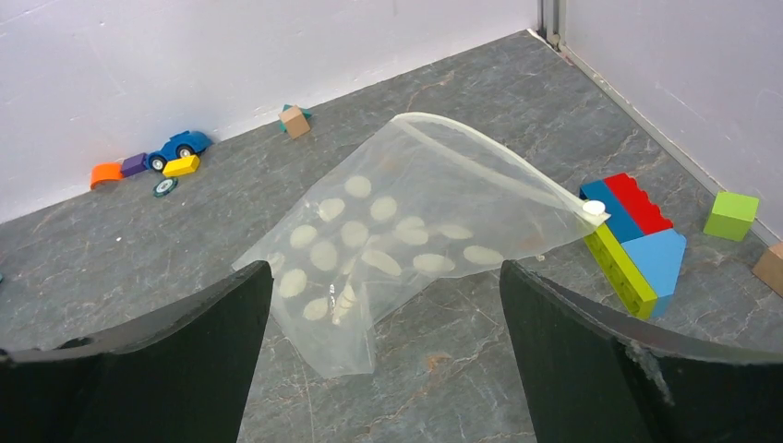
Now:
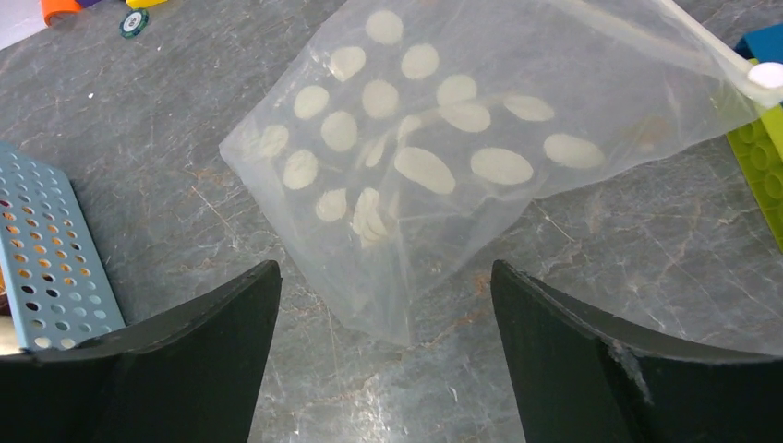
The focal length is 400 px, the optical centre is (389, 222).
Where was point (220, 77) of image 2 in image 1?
[231, 222]
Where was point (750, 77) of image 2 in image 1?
[584, 209]
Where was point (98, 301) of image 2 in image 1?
hidden
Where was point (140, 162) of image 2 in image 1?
[155, 288]
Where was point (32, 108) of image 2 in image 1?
[63, 250]
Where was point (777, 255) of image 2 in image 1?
hidden
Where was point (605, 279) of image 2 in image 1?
hidden
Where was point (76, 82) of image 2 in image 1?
[107, 229]
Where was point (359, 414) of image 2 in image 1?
out of view
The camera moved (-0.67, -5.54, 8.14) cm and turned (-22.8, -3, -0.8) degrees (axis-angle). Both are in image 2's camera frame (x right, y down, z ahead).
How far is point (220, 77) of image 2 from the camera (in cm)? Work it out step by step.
In image 1: (231, 222)
Lens distortion: small
Corrected for the turn = (231, 222) rotated by (22.8, 3, 0.8) degrees = (244, 53)
Parallax in x = 244 − 220 = 24 px
Pixels from centre = 244 − 389 = -145 px
Depth = (focal length × move right − pixels from centre × move ahead) ÷ parallax = (400 × (-0.67) − (-145) × 8.14) ÷ 24 = (-268 − (-1180.3)) ÷ 24 = 912.3 ÷ 24 = 38.0 cm
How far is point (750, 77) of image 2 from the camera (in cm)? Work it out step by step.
In image 1: (584, 209)
Lens distortion: small
Corrected for the turn = (584, 209) rotated by (22.8, 3, 0.8) degrees = (634, 39)
Parallax in x = 634 − 750 = -116 px
Pixels from centre = 634 − 389 = 245 px
Depth = (focal length × move right − pixels from centre × move ahead) ÷ parallax = (400 × (-0.67) − 245 × 8.14) ÷ (-116) = (-268 − 1994.3) ÷ (-116) = -2262.3 ÷ (-116) = 19.5 cm
